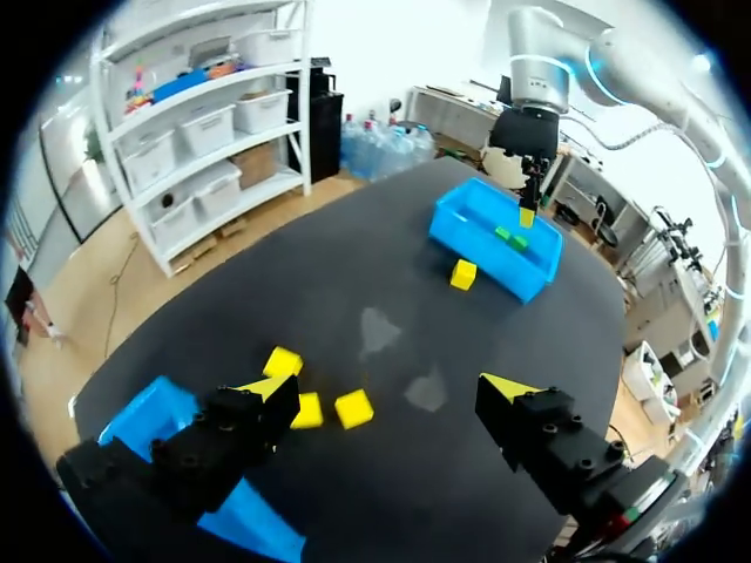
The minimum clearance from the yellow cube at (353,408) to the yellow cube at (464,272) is 212 mm.
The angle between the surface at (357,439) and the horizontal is 0 deg.
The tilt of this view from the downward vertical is 37 deg.
